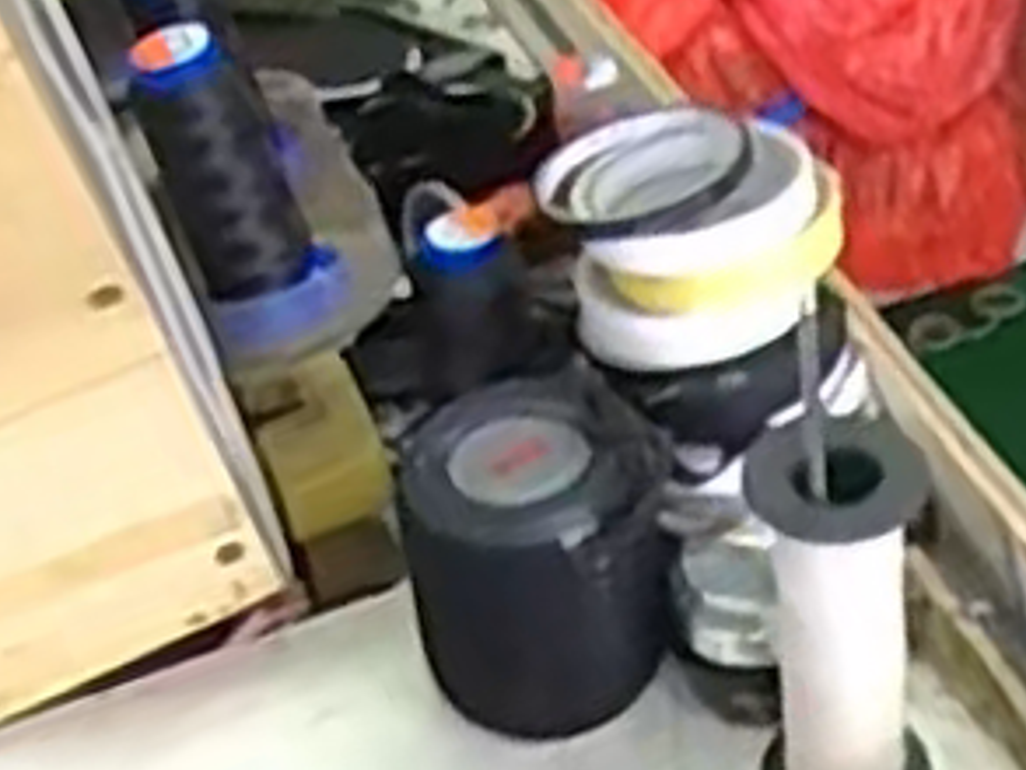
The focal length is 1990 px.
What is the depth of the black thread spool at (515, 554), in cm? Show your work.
Endpoints: (531, 376), (534, 744)
Physical span ≈ 13.3 cm
Span in the image = √((534 − 531)² + (744 − 376)²) = 368 px
Distance = focal length × physical span ÷ span in the image = 1990 × 13.3 ÷ 368 = 71.9 cm
